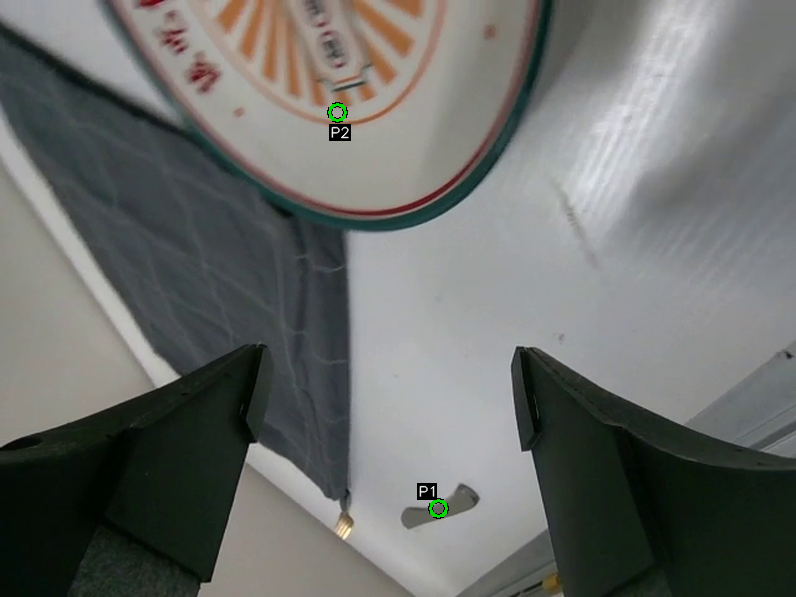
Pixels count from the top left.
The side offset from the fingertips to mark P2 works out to 2.3 cm to the left.
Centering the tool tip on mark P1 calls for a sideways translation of 3.2 cm to the right.
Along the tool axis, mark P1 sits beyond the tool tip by 5.6 cm.
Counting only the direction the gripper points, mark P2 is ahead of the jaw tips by 9.6 cm.
